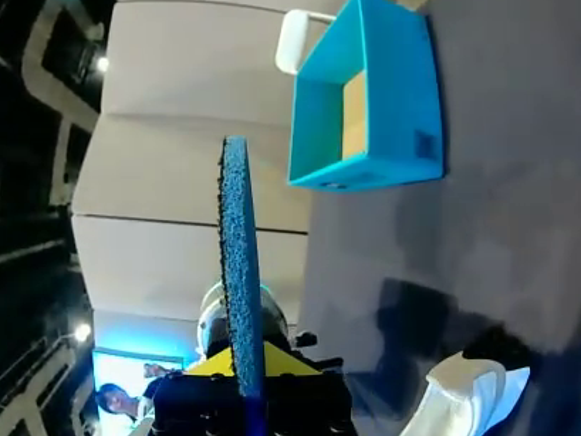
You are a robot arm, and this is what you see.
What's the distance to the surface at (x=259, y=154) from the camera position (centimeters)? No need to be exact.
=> 183
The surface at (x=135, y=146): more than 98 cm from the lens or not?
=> Yes.
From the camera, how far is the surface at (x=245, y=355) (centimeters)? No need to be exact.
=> 8
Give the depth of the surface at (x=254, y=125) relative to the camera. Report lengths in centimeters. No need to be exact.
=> 189
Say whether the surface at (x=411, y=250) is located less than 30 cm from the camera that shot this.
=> No.
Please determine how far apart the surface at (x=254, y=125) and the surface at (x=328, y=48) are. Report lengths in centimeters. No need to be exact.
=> 138
